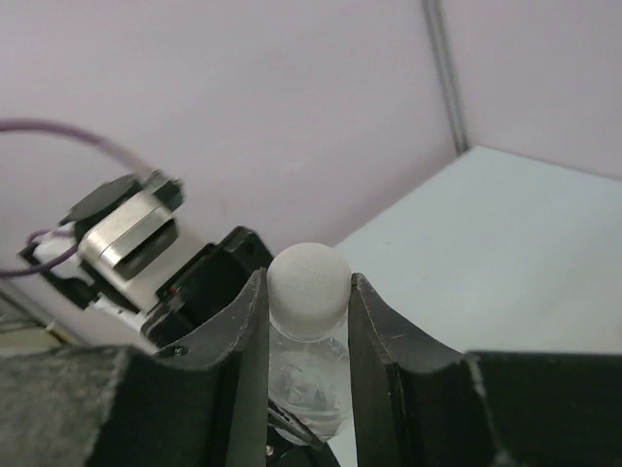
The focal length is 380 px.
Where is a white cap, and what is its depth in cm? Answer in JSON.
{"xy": [309, 274], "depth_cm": 13.6}
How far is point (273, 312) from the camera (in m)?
0.11
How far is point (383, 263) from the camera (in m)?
0.79
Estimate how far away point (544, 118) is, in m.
0.77
